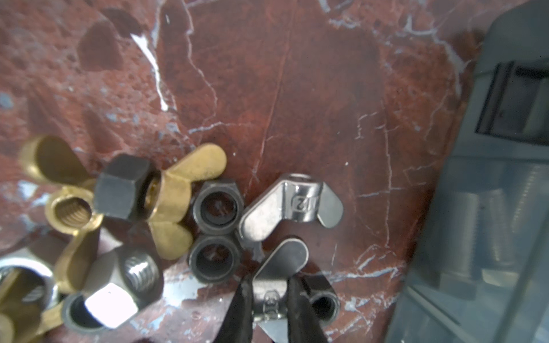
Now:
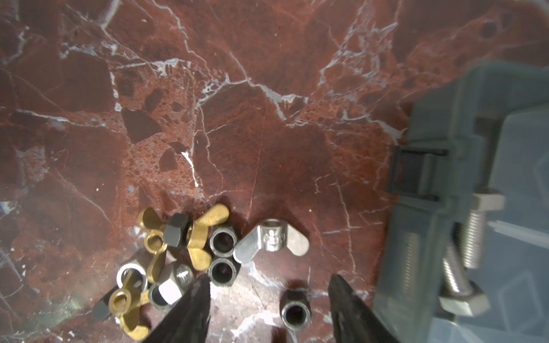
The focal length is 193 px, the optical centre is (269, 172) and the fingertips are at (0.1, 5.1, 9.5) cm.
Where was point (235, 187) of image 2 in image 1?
[237, 117]
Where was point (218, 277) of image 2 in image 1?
[202, 268]
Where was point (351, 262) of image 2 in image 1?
[385, 233]
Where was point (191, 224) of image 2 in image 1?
[155, 176]
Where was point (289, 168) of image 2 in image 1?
[326, 95]
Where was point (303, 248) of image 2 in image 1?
[336, 216]
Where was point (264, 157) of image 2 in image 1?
[290, 70]
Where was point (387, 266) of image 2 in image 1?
[432, 236]
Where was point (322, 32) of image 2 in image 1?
out of view
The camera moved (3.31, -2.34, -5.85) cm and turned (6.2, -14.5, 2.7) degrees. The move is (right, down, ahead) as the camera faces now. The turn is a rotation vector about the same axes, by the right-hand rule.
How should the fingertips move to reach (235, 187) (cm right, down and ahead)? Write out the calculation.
In image 1: (237, 117)
Lens distortion: small
With the camera's turn undone = (237, 117) rotated by (-6.2, 14.5, -2.7) degrees = (284, 140)
Parallax in x = 284 - 235 = 49 px
Pixels from centre = 284 - 269 = 15 px
Depth = (focal length · move right - pixels from centre · move ahead) / parallax = (193 · 3.31 - 15 · (-5.85)) / 49 = (638.83 - (-87.75)) / 49 = 726.58 / 49 = 14.8 cm
Right of the camera = (x - centre x) · depth / focal length = (235 - 269) · 14.8 / 193 = -2.6 cm
Down from the camera = (y - centre y) · depth / focal length = (187 - 172) · 14.8 / 193 = 1.2 cm
From the fingertips = (right, down, depth) - fingertips = (-2.6, 1.2, 14.8) - (0.1, 5.1, 9.5) = (-2.7, -3.9, 5.3) cm
Between the fingers? no
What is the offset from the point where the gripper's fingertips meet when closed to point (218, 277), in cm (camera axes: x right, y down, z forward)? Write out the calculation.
In image 1: (202, 268)
Lens distortion: small
With the camera's turn undone = (202, 268) rotated by (-6.2, 14.5, -2.7) degrees = (256, 292)
Parallax in x = 256 - 218 = 38 px
Pixels from centre = 256 - 269 = -13 px
Depth = (focal length · move right - pixels from centre · move ahead) / parallax = (193 · 3.31 - (-13) · (-5.85)) / 38 = (638.83 - 76.05) / 38 = 562.78 / 38 = 14.8 cm
Right of the camera ≈ -3.9 cm
Down from the camera ≈ 7.6 cm
From the fingertips = (right, down, depth) - fingertips = (-3.9, 7.6, 14.8) - (0.1, 5.1, 9.5) = (-4.0, 2.5, 5.3) cm
Between the fingers? no
